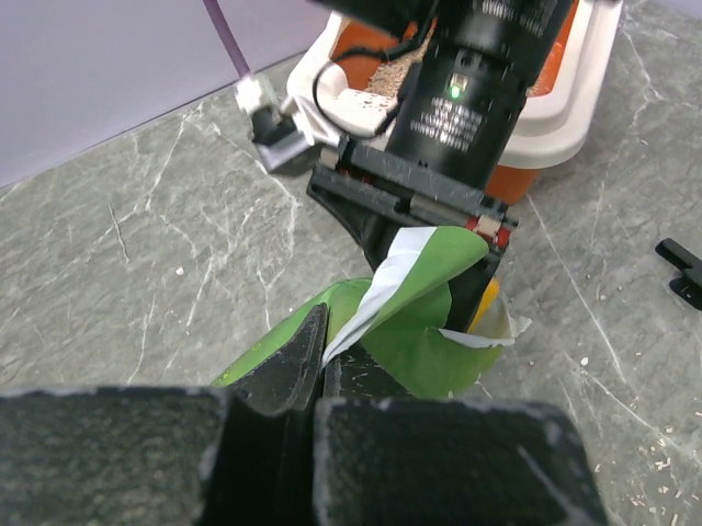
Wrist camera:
Operator: Say the depth of pixel x=310, y=396. In meters, please. Just the number.
Robot: 0.075
Operator: When you look at this photo, can you tell me which of the two, pixel x=631, y=385 or pixel x=257, y=95, is positioned farther away from the camera that took it?
Robot: pixel x=631, y=385
Operator: How much distance lies between pixel x=217, y=238 and pixel x=310, y=396, point to point (meters)? Just the number.
Robot: 0.427
Operator: If I drew a straight line from pixel x=552, y=31 to pixel x=185, y=89, how long would it be (meters)? Just the number.
Robot: 0.572
Operator: i need the depth for pixel x=185, y=89
In meters, please. Just the number.
Robot: 0.630
Operator: Pixel x=217, y=238 vs pixel x=552, y=31: is the first one nearer the camera? Yes or no?
Robot: no
Operator: What distance separates pixel x=364, y=235 from the camera (meters)? Just the number.
Robot: 0.215
Operator: Distance between pixel x=631, y=385 and pixel x=257, y=95 please
In meters, please. Just the number.
Robot: 0.355
